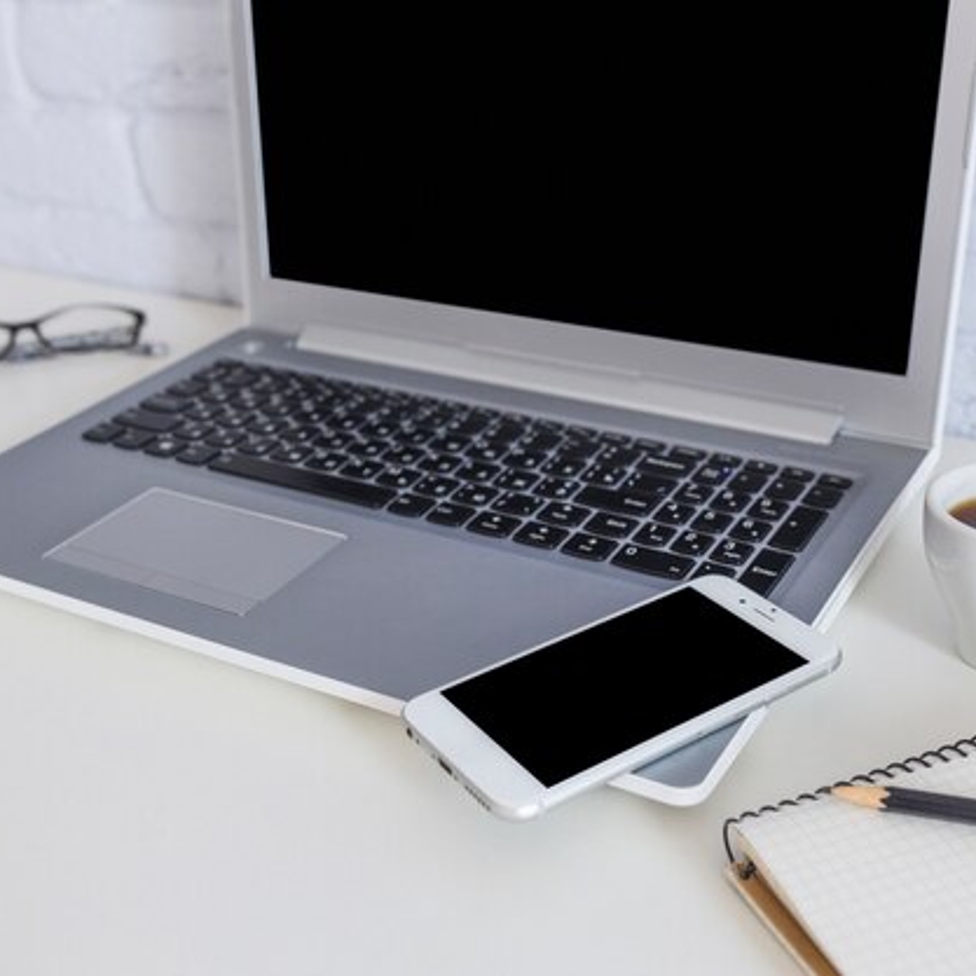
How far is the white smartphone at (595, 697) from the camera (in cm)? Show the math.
Edge pixels: (446, 772), (800, 620)
Physical size across the view ≈ 14.6 cm
Apparent size = √((800 − 446)² + (772 − 620)²) = 385 px
Focal length ≈ 1330 px
Distance from the camera = focal length × physical size / apparent size = 1330 × 14.6 / 385 = 50.4 cm
